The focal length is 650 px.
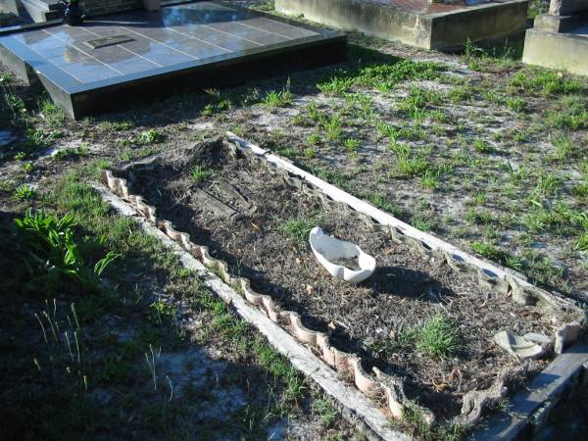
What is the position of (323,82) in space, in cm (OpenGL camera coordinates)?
(37, 171, -801)

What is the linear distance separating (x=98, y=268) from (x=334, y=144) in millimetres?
2847

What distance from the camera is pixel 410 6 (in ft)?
32.8

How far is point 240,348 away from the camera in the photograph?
11.9ft

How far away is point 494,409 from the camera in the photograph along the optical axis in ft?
10.1

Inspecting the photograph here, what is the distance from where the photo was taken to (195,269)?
430 cm

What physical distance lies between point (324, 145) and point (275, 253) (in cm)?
210

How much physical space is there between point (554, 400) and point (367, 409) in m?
0.92

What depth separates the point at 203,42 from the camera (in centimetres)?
875

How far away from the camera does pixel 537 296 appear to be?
3799mm

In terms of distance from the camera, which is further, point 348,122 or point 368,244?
point 348,122

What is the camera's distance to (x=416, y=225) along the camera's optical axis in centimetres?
481

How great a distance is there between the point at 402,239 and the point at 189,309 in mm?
1537

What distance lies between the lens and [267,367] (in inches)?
138

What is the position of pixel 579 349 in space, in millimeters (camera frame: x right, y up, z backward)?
(1547, -698, -3500)

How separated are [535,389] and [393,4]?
8154 millimetres

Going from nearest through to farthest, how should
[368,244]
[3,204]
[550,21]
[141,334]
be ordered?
[141,334] → [368,244] → [3,204] → [550,21]

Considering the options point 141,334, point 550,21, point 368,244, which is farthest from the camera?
point 550,21

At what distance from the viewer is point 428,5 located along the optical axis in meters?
9.96

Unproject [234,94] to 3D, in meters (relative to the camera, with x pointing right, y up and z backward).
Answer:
(-0.71, 1.50, -7.71)

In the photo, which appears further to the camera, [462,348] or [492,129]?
[492,129]

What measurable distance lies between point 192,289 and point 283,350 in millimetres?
863

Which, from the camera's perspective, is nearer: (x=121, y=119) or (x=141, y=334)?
(x=141, y=334)
